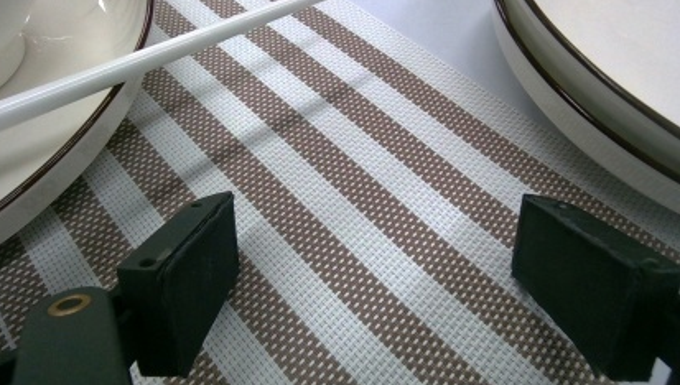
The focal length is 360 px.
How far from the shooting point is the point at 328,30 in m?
0.15

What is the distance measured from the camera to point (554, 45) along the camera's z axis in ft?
0.29

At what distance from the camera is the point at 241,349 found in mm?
90

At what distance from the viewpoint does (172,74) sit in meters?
0.14

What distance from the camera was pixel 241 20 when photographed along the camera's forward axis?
9.7 centimetres

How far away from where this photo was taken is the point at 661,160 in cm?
8.0

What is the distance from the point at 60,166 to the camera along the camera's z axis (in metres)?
0.08

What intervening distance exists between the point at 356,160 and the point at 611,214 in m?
0.08

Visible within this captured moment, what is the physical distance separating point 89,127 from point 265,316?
0.209 feet

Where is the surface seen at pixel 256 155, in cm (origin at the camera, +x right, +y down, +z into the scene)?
(-2.8, -1.2, 11.9)

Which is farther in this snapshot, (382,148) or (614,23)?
(614,23)

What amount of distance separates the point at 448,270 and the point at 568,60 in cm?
6.2

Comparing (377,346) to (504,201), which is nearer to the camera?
(377,346)

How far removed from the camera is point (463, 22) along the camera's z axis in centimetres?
15.4

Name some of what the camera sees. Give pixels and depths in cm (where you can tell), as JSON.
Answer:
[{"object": "big plate", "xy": [606, 71]}, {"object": "striped mat", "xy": [366, 185], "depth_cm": 11.3}]

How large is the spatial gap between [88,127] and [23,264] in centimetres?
4.8

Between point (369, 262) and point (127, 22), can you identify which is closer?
point (369, 262)

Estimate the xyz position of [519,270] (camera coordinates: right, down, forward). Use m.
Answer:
(0.048, 0.021, 0.094)
